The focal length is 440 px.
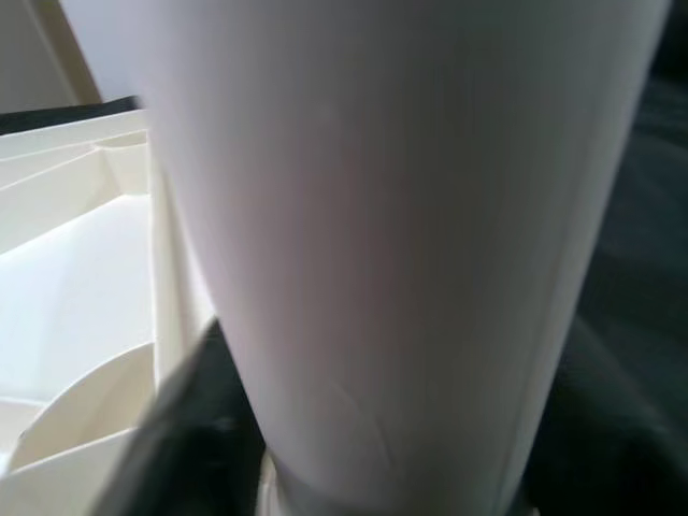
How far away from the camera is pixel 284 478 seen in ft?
0.211

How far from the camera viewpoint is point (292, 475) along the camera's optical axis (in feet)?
0.205

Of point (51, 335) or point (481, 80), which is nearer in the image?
point (481, 80)

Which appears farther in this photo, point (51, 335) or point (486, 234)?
point (51, 335)

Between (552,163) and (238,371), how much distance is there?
0.161ft

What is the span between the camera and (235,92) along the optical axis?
1.80 inches

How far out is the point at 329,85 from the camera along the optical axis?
0.043 m

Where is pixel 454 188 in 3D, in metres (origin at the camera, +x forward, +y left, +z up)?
(0.046, -0.012, 0.007)

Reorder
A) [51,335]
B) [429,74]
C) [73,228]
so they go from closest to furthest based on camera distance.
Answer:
[429,74]
[51,335]
[73,228]

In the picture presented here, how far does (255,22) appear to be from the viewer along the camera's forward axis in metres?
0.042

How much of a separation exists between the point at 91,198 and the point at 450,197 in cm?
32.6

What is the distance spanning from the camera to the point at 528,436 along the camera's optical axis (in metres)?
0.059

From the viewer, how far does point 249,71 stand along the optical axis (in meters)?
0.044

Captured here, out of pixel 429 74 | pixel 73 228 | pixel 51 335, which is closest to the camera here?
pixel 429 74

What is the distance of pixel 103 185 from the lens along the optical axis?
312mm

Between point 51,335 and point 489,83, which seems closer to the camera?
point 489,83

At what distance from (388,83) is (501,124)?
0.041 feet

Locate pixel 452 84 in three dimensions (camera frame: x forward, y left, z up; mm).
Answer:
(42, -10, 17)

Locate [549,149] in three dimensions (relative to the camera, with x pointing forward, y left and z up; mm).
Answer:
(50, -23, 12)

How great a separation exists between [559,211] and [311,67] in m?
0.037

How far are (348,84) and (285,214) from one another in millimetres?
16

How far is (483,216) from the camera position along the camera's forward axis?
0.049 meters
